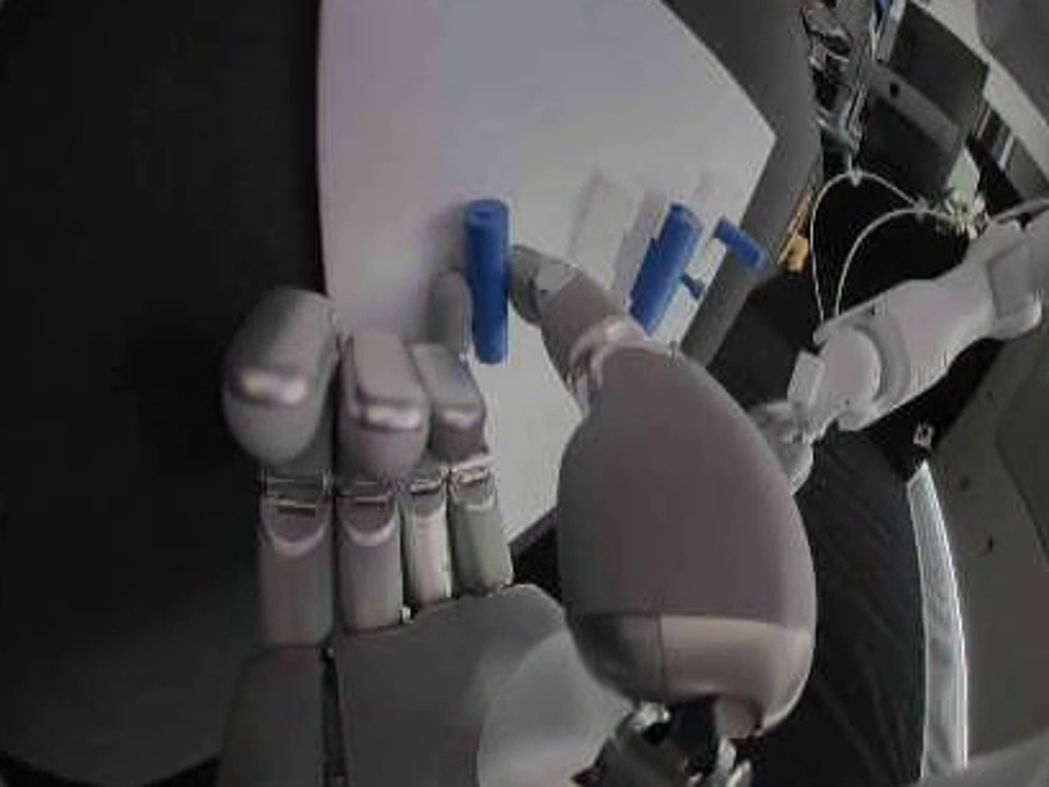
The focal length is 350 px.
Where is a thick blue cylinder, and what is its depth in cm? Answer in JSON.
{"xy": [483, 219], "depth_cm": 10.1}
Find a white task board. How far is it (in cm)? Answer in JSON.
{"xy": [475, 44], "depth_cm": 7.6}
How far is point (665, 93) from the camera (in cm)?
13.1
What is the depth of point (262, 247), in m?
0.073
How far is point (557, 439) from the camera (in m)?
0.280
